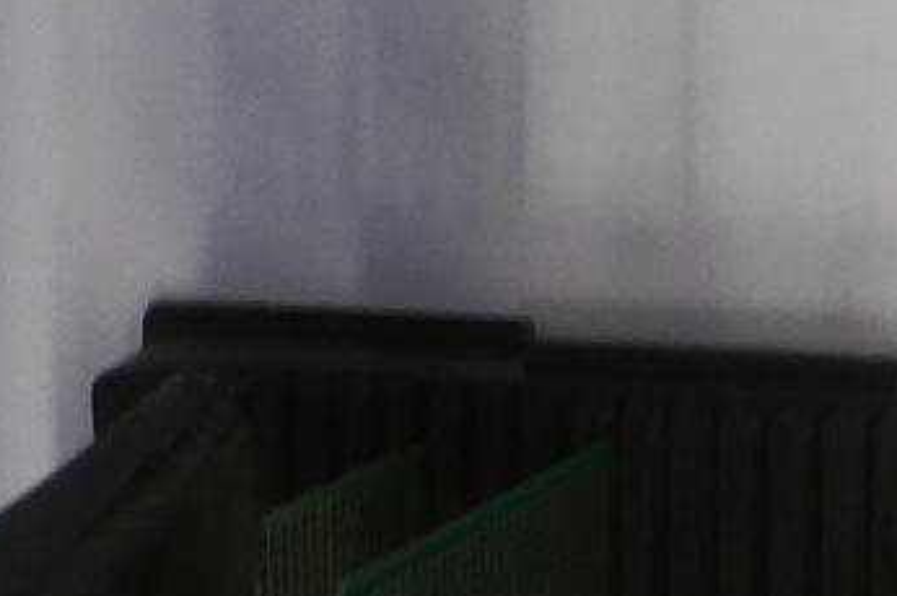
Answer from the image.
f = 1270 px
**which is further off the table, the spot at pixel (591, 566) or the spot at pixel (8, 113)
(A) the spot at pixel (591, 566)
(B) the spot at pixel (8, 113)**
(A) the spot at pixel (591, 566)

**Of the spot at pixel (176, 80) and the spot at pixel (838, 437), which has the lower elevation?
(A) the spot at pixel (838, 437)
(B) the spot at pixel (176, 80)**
(B) the spot at pixel (176, 80)

